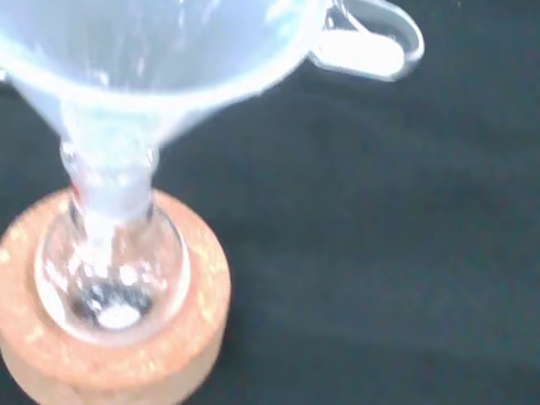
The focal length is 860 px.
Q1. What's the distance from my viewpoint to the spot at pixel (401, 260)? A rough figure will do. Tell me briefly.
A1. 34 centimetres from the camera.

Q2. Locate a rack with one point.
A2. There isn't a rack in this view.

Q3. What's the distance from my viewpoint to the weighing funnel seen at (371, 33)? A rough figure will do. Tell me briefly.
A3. Maybe 42 centimetres.

